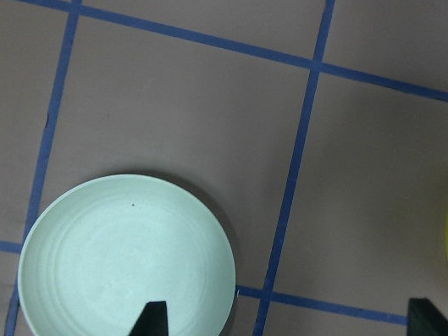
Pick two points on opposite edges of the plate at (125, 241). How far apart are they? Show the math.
True size ≈ 20.1 cm
Edge pixels: (19, 269), (235, 274)
Size in pixels = sqrt((235 - 19)^2 + (274 - 269)^2) = 216 px
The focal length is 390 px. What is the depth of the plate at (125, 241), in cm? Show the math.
Depth = focal length * true size / size in pixels = 390 * 20.1 / 216 = 36.3 cm
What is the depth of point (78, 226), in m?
0.387
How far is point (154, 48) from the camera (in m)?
0.391
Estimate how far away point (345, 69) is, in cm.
40.3
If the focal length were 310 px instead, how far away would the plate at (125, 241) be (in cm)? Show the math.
Depth = focal length * true size / size in pixels = 310 * 20.1 / 216 = 28.8 cm
